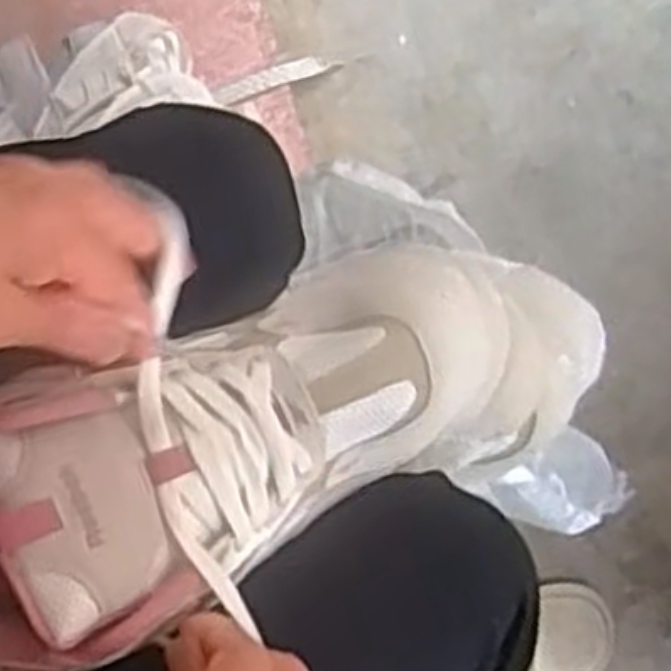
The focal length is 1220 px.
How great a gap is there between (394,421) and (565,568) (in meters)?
0.534

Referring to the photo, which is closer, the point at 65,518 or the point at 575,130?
the point at 65,518

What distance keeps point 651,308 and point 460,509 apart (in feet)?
1.844

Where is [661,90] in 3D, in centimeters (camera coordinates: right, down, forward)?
(28.5, -21.6, 107.9)

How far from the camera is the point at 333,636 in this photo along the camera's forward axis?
18.35 inches

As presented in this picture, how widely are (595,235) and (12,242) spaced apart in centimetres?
74.0

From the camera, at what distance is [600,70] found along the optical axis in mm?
1062

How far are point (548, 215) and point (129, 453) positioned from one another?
0.650m

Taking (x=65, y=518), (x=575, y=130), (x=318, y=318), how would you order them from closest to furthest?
(x=65, y=518) < (x=318, y=318) < (x=575, y=130)

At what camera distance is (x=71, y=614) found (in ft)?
1.319

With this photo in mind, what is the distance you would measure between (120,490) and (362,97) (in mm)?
637

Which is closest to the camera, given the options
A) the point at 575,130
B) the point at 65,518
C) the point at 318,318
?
the point at 65,518

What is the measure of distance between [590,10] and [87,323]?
80.7cm

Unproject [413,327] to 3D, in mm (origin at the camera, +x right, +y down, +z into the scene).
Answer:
(29, -4, 461)

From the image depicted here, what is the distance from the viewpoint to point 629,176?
41.06 inches

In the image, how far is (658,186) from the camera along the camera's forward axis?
3.447 ft

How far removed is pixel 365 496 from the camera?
505 mm

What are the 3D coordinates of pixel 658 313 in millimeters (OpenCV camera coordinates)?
(263, -19, 1019)

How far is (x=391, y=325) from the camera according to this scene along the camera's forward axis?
461 mm

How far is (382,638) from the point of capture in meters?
0.468

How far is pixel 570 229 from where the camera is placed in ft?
3.307

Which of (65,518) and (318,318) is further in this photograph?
(318,318)
